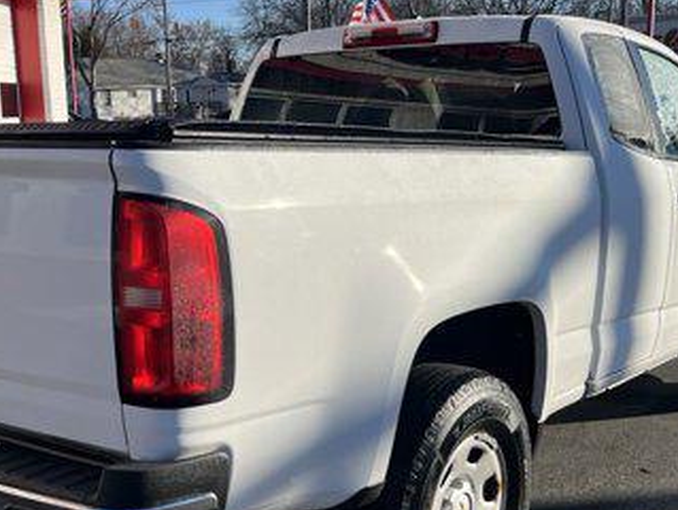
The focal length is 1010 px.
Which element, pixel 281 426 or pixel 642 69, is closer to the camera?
pixel 281 426

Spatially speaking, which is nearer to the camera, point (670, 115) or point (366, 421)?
point (366, 421)

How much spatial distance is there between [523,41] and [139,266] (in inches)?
95.6

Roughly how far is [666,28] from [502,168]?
142ft

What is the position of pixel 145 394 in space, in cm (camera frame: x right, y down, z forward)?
(-44, 31, 226)

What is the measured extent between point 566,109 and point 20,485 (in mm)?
2548

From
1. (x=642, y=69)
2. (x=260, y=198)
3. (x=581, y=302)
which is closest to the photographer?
(x=260, y=198)

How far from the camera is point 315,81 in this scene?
486cm

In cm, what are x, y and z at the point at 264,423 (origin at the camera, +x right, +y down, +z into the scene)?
(-18, 41, 244)

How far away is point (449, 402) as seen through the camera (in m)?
2.97

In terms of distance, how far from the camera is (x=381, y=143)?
9.19ft

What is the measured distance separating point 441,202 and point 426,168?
11 centimetres

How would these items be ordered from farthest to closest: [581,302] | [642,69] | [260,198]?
[642,69] > [581,302] > [260,198]

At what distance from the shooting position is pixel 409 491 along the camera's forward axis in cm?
286

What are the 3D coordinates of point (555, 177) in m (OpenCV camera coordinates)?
(0.74, -0.26, 3.53)

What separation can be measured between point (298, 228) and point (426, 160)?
62 centimetres

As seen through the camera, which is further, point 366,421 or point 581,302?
point 581,302

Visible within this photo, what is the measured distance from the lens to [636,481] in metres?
4.67

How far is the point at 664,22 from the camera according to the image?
43.7 meters

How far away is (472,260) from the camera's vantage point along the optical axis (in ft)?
10.1

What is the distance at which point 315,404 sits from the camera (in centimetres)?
256

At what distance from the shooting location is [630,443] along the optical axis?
5.19 meters

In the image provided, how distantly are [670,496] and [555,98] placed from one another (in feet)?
6.06
